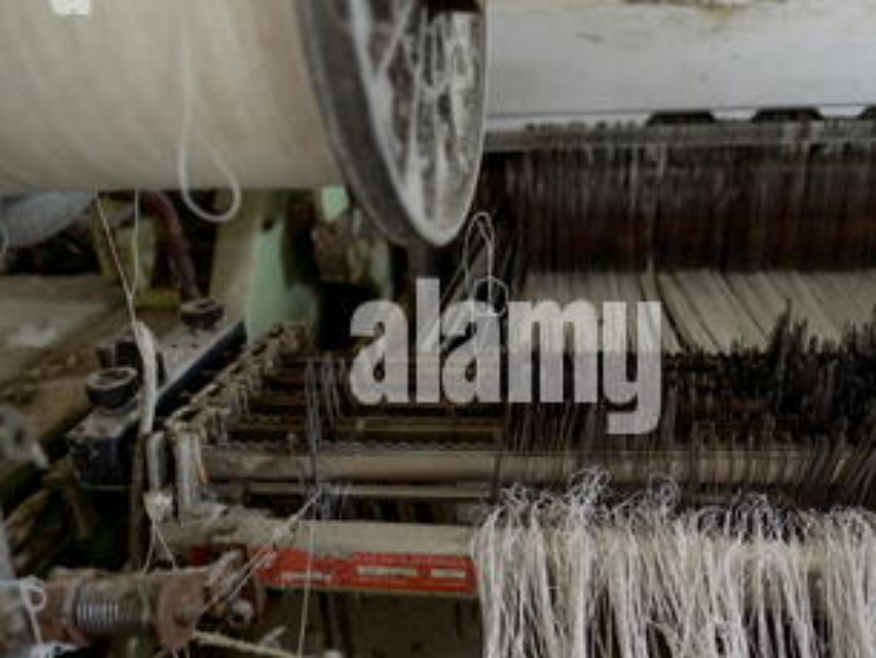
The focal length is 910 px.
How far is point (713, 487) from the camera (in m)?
0.631
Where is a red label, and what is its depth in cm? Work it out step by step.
Location: (371, 573)
Opposite edges: (262, 570), (475, 578)
Apparent size = sqrt((475 - 262)^2 + (578 - 570)^2) = 213 px
Actual size: about 14.0 cm
Distance = focal length * actual size / apparent size = 910 * 14.0 / 213 = 59.8 cm
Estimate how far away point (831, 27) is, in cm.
82.5
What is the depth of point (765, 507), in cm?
60.6
